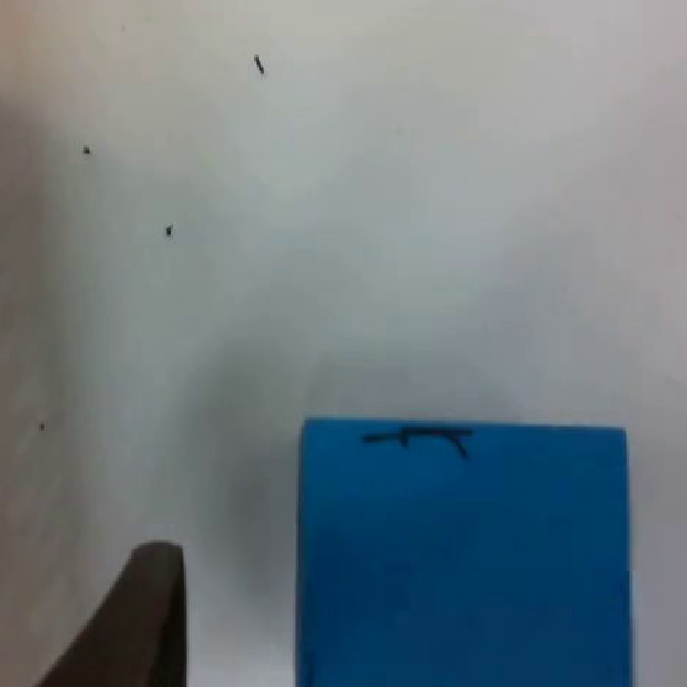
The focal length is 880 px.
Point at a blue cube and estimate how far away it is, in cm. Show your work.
Location: (462, 557)
Opposite edges: (298, 552), (629, 552)
Span in the image = 629 − 298 = 331 px
True span ≈ 5.0 cm
Distance = focal length × true span ÷ span in the image = 880 × 5.0 ÷ 331 = 13.3 cm
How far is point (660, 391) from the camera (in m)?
0.189
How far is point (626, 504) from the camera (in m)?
0.137
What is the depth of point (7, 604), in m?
0.191
